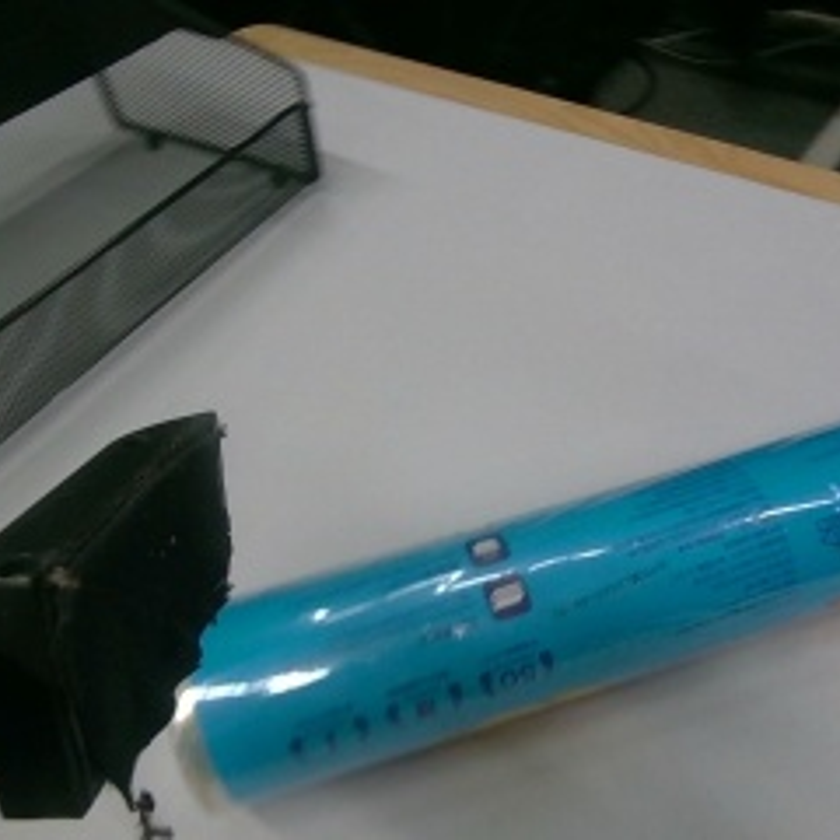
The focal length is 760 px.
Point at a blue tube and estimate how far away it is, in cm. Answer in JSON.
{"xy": [369, 659], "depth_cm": 20.7}
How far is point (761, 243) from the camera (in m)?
0.406
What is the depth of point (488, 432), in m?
0.331
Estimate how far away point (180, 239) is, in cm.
36.9
